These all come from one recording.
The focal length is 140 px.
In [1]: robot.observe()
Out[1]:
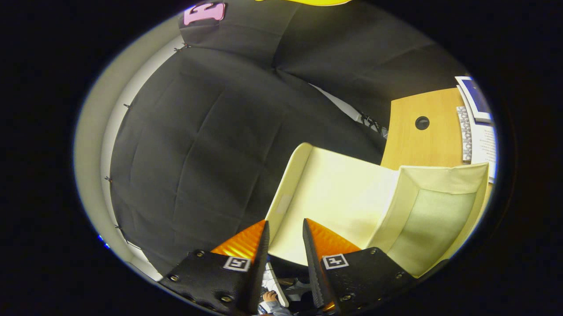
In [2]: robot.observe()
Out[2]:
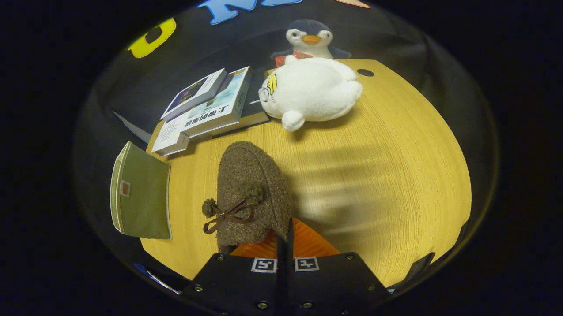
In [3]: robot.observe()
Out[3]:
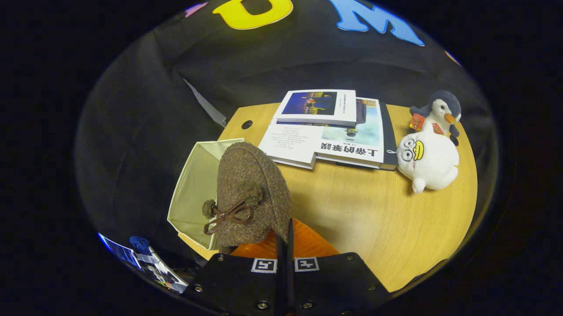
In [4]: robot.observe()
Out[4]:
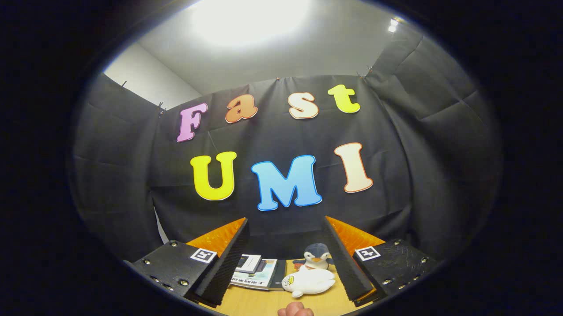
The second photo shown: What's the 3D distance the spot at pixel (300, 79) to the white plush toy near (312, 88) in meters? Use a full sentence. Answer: The segment joining the spot at pixel (300, 79) and the white plush toy near (312, 88) has a length of 0.029 m.
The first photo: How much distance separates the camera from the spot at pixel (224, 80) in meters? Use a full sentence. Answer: From where the picture was taken, the spot at pixel (224, 80) is about 0.650 m away.
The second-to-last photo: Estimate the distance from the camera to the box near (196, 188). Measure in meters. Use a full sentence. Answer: From where the picture was taken, the box near (196, 188) is about 0.378 m away.
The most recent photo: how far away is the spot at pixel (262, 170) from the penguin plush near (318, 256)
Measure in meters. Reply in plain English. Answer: Straight-line distance, the penguin plush near (318, 256) to the spot at pixel (262, 170): 0.565 m.
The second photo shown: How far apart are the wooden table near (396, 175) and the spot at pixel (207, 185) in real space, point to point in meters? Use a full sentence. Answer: The actual distance between the wooden table near (396, 175) and the spot at pixel (207, 185) is close to 0.387 m.
